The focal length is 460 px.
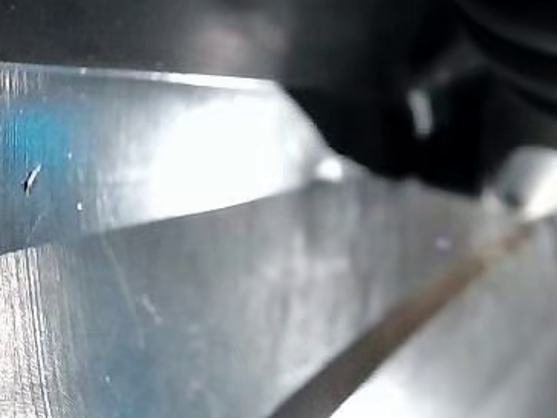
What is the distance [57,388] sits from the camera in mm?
89

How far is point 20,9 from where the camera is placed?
130 millimetres

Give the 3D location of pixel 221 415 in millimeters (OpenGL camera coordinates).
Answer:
(-15, -52, -116)

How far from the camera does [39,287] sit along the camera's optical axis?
0.100 meters

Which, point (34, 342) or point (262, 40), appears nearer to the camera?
point (34, 342)

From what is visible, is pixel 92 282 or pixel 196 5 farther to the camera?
pixel 196 5

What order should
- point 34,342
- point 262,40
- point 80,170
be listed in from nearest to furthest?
point 34,342 < point 80,170 < point 262,40

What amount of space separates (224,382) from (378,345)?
0.209 ft

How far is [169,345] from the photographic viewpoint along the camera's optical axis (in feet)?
0.386

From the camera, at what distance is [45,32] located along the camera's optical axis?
0.136m

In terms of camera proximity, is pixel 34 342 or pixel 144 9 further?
pixel 144 9

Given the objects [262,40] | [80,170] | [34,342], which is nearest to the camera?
[34,342]

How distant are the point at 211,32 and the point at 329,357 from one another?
4.80 inches

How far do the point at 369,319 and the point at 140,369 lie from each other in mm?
84

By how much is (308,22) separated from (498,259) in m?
0.134

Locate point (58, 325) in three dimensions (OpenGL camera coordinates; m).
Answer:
(-0.048, -0.025, -0.098)

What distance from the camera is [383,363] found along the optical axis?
16.4cm

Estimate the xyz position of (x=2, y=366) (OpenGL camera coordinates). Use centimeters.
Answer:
(-5.2, -3.0, -8.4)

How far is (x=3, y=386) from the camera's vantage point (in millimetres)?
82

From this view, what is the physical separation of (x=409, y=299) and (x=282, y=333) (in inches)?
2.58

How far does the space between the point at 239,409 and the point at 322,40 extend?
0.157 m

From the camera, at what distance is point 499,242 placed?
0.222 m

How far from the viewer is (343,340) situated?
0.147 meters
